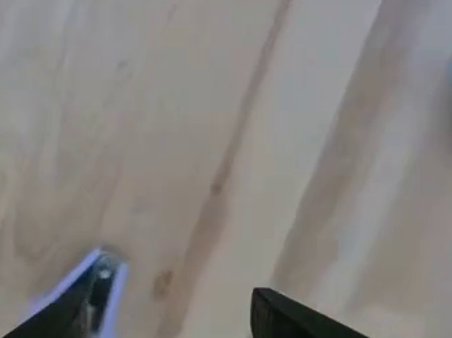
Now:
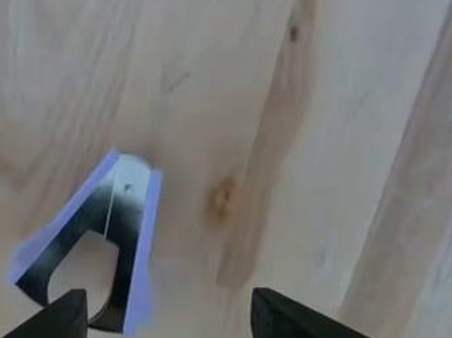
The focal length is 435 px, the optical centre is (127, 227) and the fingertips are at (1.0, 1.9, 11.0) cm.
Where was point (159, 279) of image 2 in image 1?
[119, 331]
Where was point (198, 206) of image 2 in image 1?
[148, 287]
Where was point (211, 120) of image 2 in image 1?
[161, 235]
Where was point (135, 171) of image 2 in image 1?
[110, 263]
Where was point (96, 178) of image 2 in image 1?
[84, 265]
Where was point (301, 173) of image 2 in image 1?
[215, 272]
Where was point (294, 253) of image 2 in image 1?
[208, 322]
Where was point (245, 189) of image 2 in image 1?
[179, 279]
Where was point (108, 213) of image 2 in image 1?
[90, 287]
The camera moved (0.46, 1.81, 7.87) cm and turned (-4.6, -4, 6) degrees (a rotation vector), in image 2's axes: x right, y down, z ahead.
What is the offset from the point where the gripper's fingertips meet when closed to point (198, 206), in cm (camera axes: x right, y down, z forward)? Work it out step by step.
Same point in image 1: (148, 287)
Lens distortion: small
Without the rotation = (148, 287) rotated by (4.6, 4, -6) degrees = (183, 248)
Parallax in y = 248 − 206 = 42 px
Pixels from centre = 248 − 227 = 21 px
Depth = (focal length × move down − pixels from centre × move ahead) / parallax = (435 × 1.81 − 21 × 7.87) / 42 = (787.35 − 165.27) / 42 = 622.08 / 42 = 14.8 cm
Right of the camera = (x − centre x) × depth / focal length = (198 − 127) × 14.8 / 435 = 2.4 cm
Down from the camera = (y − centre y) × depth / focal length = (206 − 227) × 14.8 / 435 = -0.7 cm
From the fingertips = (right, down, depth) − fingertips = (2.4, -0.7, 14.8) − (1.0, 1.9, 11.0) = (1.4, -2.6, 3.8) cm
Between the fingers? no
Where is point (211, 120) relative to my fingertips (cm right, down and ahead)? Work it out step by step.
Same point in image 1: (161, 235)
Lens distortion: small
Without the rotation = (161, 235) rotated by (4.6, 4, -6) degrees = (191, 195)
Parallax in y = 195 − 120 = 75 px
Pixels from centre = 195 − 227 = -32 px
Depth = (focal length × move down − pixels from centre × move ahead) / parallax = (435 × 1.81 − (-32) × 7.87) / 75 = (787.35 − (-251.84)) / 75 = 1039.19 / 75 = 13.9 cm
Right of the camera = (x − centre x) × depth / focal length = (211 − 127) × 13.9 / 435 = 2.7 cm
Down from the camera = (y − centre y) × depth / focal length = (120 − 227) × 13.9 / 435 = -3.4 cm
From the fingertips = (right, down, depth) − fingertips = (2.7, -3.4, 13.9) − (1.0, 1.9, 11.0) = (1.7, -5.3, 2.9) cm
Between the fingers? no
